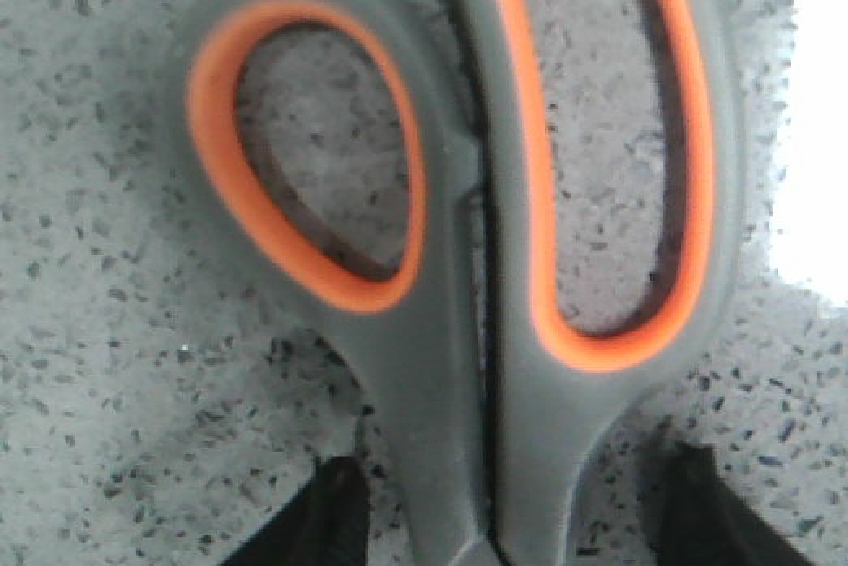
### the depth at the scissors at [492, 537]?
The depth is 12 centimeters.

